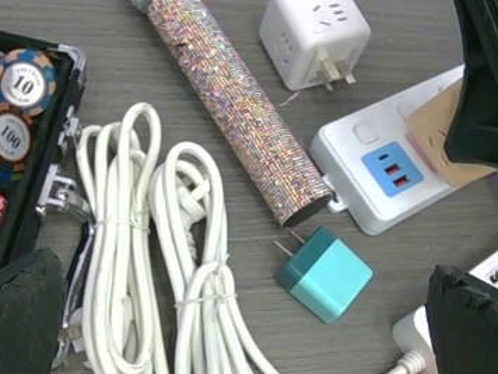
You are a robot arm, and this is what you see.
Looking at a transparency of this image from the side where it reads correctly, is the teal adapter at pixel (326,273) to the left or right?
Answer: right
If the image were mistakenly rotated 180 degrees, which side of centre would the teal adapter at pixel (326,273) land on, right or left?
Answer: left
